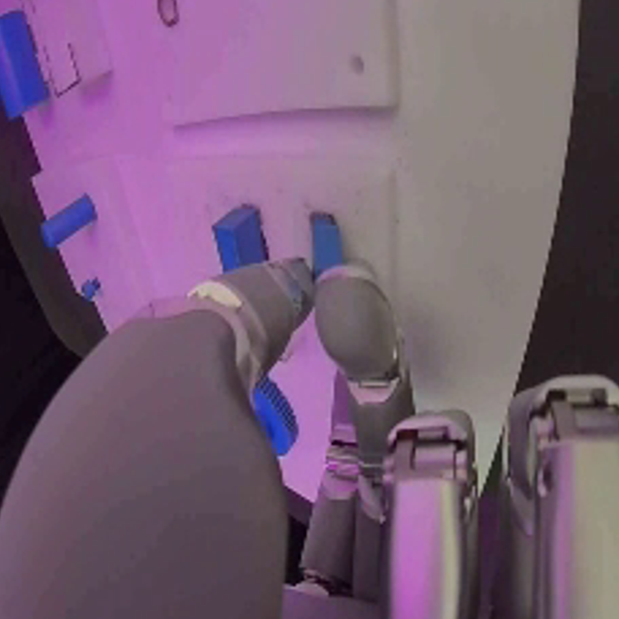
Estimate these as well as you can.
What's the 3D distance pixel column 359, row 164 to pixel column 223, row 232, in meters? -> 0.057 m.
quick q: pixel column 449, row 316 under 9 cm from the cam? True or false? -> False.
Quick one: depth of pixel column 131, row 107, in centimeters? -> 17.6 cm.
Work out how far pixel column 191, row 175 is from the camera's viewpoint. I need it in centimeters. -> 16.6 cm.
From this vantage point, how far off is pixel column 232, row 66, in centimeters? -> 12.7 cm.
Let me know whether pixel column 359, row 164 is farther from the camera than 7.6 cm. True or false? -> True.
